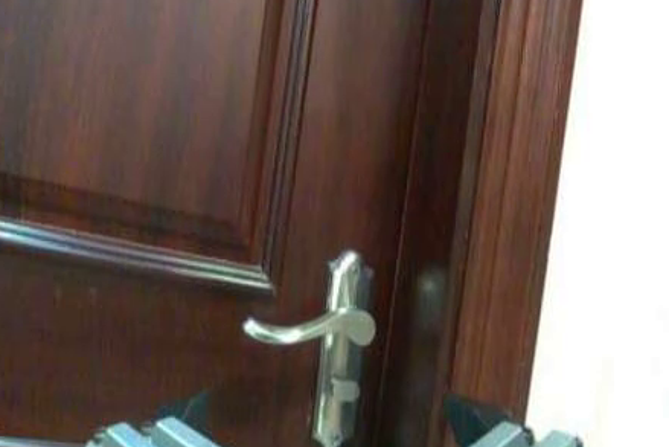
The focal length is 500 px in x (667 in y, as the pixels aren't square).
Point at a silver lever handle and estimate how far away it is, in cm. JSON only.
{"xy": [346, 322], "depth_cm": 46.6}
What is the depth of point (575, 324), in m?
0.449
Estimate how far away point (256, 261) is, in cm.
48.0
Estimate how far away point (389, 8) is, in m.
0.499
